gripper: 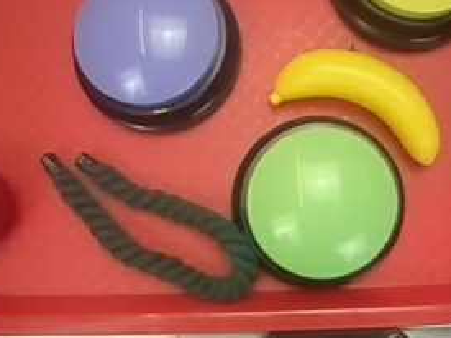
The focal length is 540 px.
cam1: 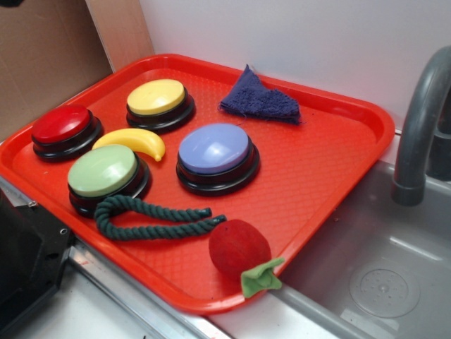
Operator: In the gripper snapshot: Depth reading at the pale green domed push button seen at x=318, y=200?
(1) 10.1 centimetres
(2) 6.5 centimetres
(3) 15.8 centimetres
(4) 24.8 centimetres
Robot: 4
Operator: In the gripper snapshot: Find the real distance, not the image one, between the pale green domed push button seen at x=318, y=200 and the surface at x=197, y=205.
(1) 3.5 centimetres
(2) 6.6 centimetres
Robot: 2
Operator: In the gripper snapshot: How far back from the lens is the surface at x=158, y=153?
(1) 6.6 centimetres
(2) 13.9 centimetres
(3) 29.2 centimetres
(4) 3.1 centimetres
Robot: 3
